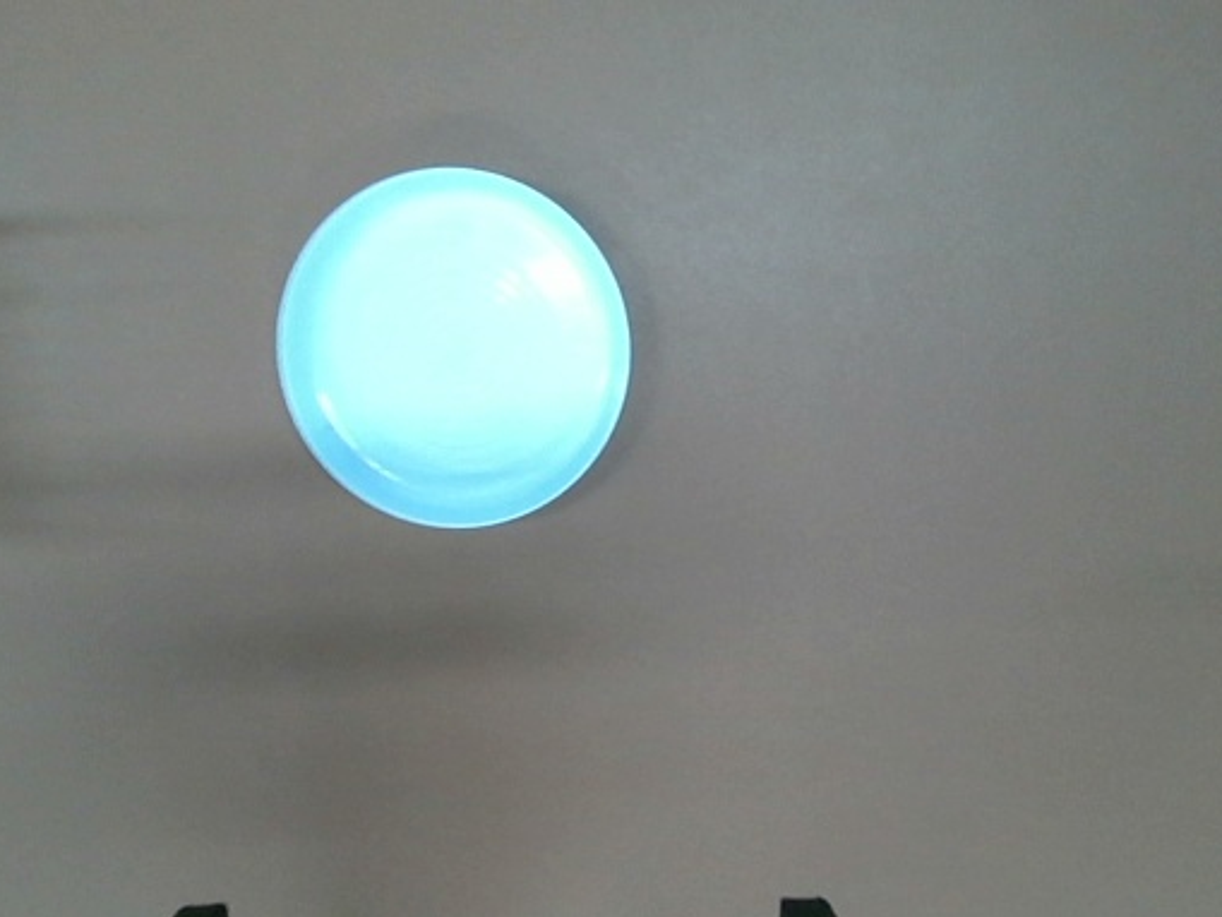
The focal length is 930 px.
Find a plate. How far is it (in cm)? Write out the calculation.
Pixel: (452, 346)
Edge pixels: (453, 169), (453, 529)
Size in pixels = 529 - 169 = 360 px
Physical size: about 18.8 cm
Distance = focal length * physical size / size in pixels = 930 * 18.8 / 360 = 48.6 cm
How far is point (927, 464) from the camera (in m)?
0.513
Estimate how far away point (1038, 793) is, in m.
0.566
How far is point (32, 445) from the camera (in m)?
0.521
